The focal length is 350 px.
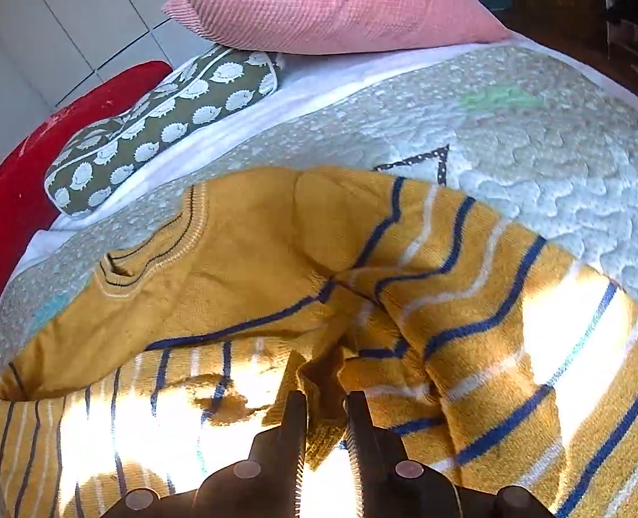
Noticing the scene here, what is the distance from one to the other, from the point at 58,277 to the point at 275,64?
0.41 meters

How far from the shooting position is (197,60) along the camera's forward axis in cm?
44.9

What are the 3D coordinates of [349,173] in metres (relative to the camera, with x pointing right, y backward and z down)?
(0.019, -0.220, -0.055)

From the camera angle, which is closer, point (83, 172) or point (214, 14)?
point (214, 14)

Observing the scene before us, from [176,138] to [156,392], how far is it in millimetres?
399

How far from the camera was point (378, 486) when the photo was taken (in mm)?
66

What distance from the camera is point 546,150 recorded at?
0.646 feet

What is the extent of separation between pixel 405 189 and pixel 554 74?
25.4cm

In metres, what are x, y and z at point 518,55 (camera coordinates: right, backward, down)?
(0.226, -0.313, -0.248)

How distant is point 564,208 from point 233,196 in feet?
0.72

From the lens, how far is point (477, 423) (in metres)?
0.10

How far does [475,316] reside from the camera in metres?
0.14

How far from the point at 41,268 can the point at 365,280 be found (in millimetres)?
486

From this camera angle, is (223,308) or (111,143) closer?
(223,308)

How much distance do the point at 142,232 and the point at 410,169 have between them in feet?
0.84

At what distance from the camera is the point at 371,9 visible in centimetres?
31.4

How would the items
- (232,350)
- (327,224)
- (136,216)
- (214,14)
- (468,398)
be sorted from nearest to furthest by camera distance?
1. (468,398)
2. (232,350)
3. (327,224)
4. (214,14)
5. (136,216)

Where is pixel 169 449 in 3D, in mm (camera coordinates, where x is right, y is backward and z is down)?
(-78, -149, 95)

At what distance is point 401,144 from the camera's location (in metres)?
0.24

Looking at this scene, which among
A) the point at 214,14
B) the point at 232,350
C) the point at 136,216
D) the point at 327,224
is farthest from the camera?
the point at 136,216

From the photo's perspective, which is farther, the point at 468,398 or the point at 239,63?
the point at 239,63

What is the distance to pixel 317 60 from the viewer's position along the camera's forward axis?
0.50m

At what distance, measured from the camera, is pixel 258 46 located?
14.16 inches
